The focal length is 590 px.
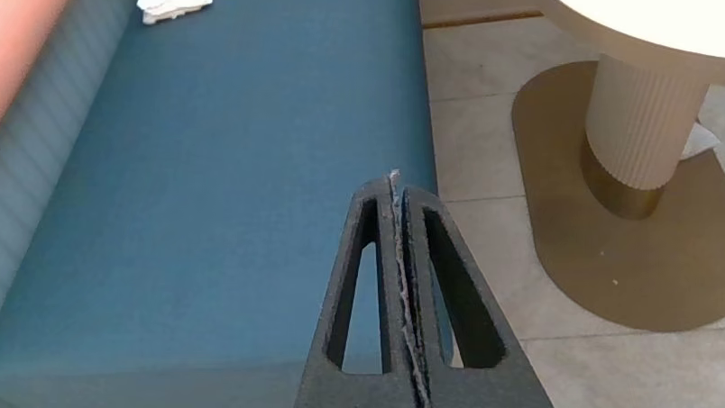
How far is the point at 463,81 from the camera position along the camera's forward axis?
4.719ft

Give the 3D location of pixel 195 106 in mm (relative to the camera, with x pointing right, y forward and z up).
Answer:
(-259, 902, 151)

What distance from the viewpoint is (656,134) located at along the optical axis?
991mm

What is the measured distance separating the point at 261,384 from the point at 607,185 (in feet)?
2.558

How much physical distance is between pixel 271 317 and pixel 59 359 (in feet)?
0.853

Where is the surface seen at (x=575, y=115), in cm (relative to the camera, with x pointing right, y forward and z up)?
(45.5, 127.7, 18.9)

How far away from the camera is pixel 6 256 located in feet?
2.512

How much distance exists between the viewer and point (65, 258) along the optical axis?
747 millimetres

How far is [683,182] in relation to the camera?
1.132 metres

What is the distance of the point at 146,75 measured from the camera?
0.980 m

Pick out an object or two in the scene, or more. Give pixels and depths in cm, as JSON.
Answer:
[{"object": "blue bench seat", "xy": [229, 185], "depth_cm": 78.1}]

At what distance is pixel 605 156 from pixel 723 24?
2.516ft

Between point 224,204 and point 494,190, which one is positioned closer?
point 224,204

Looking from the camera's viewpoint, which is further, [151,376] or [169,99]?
[169,99]

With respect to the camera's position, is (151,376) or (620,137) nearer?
(151,376)

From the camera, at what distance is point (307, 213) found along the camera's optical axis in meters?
0.725

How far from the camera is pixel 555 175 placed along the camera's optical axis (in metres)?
1.182

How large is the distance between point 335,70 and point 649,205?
64.6 centimetres
